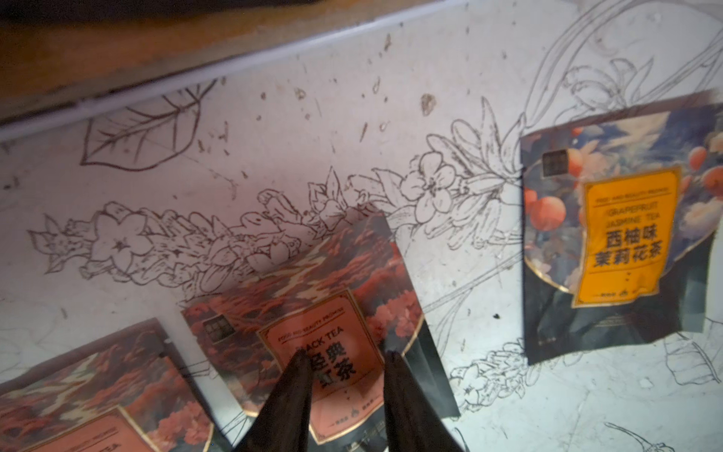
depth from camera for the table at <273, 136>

around 8.0 cm

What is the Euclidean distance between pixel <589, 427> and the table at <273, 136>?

around 18.6 cm

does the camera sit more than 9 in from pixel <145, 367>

nope

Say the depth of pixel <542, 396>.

around 11.4 cm

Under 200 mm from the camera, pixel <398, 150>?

yep

